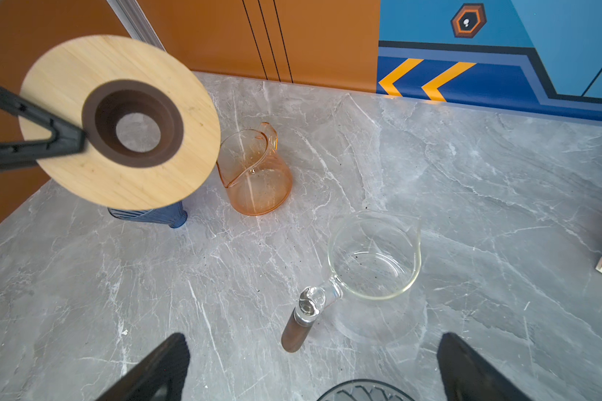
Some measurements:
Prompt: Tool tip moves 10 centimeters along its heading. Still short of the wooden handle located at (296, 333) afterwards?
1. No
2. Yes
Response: 1

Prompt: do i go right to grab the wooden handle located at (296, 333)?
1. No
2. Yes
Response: 1

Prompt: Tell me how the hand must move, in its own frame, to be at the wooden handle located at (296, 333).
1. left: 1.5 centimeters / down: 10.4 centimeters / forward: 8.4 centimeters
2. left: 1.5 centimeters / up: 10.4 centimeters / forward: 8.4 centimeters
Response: 1

